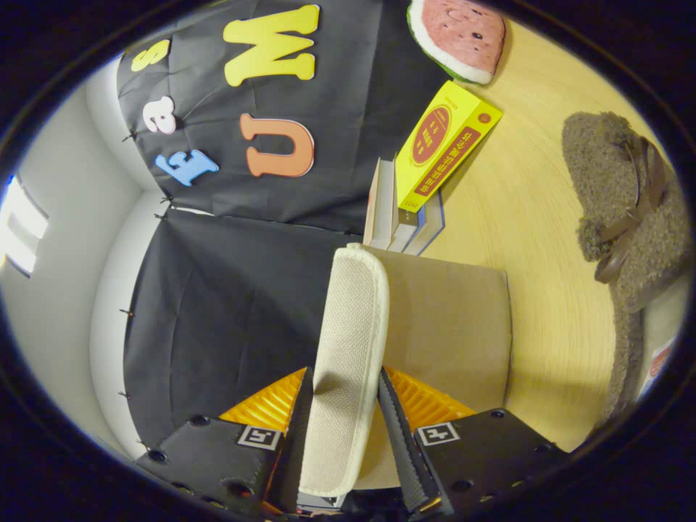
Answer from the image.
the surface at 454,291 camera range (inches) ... 7
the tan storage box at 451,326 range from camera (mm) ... 152
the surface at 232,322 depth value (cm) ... 102
